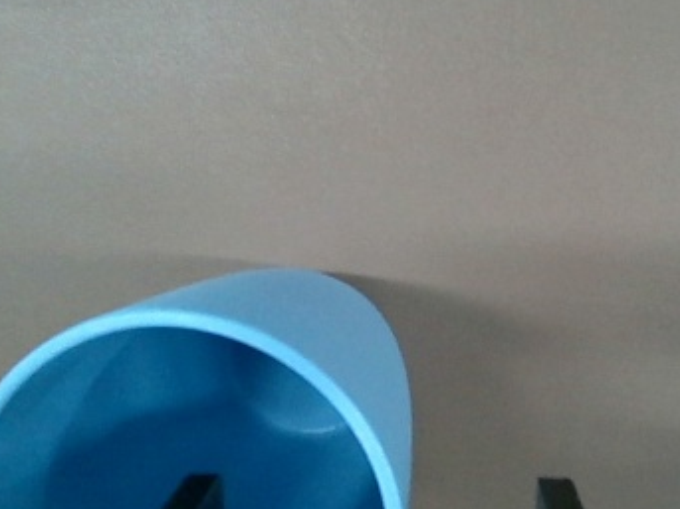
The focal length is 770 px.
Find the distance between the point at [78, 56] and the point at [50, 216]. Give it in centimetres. around 4.9 cm
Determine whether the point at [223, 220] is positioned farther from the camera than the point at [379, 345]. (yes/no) yes
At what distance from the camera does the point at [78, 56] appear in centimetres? around 23.6 cm
